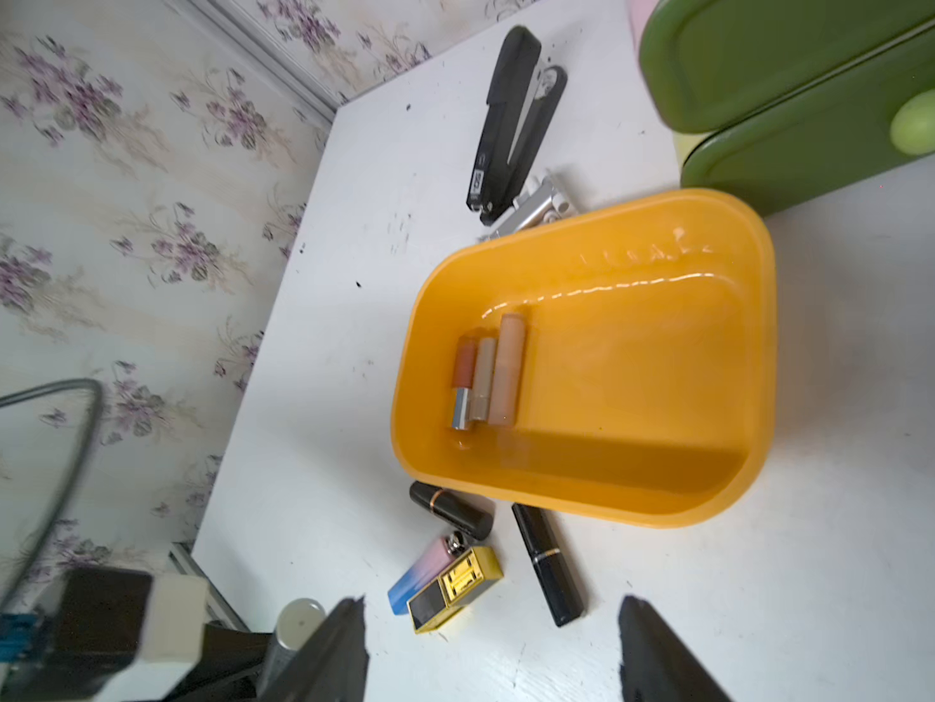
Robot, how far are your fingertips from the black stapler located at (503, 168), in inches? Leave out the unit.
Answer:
14
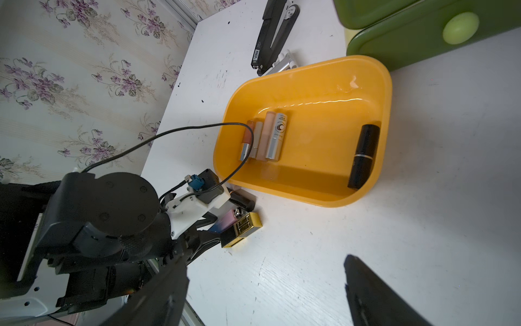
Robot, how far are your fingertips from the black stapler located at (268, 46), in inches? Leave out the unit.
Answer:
15
